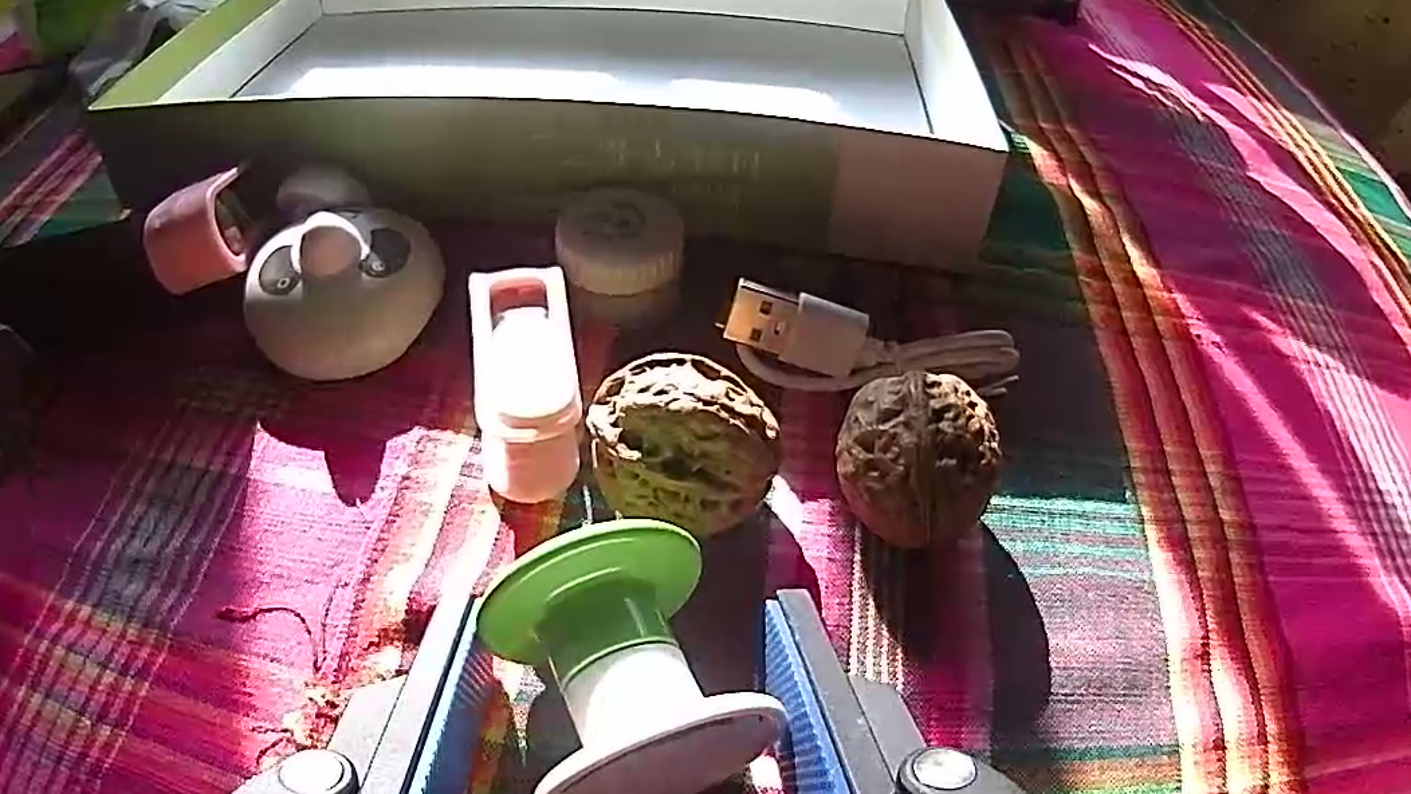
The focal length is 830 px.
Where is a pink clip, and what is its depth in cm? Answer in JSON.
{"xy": [529, 405], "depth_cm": 13.2}
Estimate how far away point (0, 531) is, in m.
0.142
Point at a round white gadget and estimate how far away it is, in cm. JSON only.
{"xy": [342, 290], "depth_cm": 16.2}
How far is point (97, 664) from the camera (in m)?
0.123
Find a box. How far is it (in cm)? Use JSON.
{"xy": [797, 90], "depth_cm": 24.3}
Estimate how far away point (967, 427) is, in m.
0.125
